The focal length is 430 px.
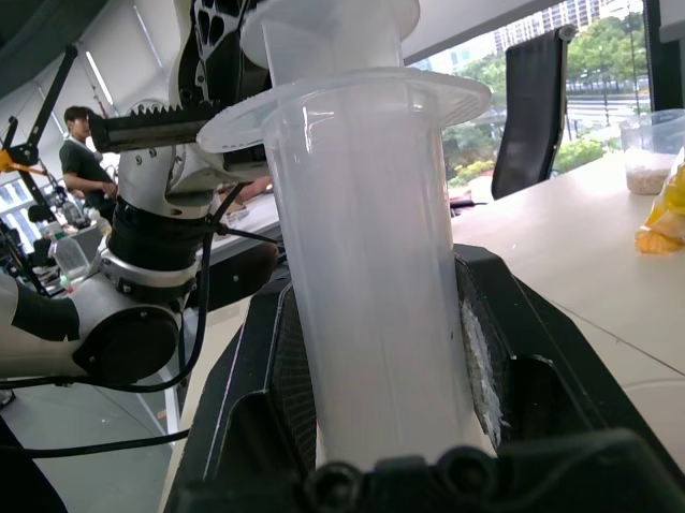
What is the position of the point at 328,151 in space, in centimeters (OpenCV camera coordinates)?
(-0.2, -1.8, 7.4)

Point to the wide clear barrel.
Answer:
(370, 311)

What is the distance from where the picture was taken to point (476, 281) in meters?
0.07

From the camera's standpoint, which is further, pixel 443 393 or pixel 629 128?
pixel 629 128

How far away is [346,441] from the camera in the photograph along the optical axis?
8.3cm

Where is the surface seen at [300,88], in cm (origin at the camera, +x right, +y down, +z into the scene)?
(-0.7, -2.8, 7.1)

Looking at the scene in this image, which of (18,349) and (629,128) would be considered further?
(629,128)

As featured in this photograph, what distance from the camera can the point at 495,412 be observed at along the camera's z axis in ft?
0.23

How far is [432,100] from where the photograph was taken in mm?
77

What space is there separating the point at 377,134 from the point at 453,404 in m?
0.05

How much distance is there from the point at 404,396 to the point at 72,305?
0.28 m

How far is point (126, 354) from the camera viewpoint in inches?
11.21

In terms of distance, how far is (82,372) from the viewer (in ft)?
0.93

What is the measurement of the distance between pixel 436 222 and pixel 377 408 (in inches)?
1.44

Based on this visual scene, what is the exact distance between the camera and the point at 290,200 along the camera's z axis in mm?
79

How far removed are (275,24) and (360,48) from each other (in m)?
0.02

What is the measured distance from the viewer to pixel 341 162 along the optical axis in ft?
0.24

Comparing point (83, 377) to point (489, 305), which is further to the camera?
point (83, 377)
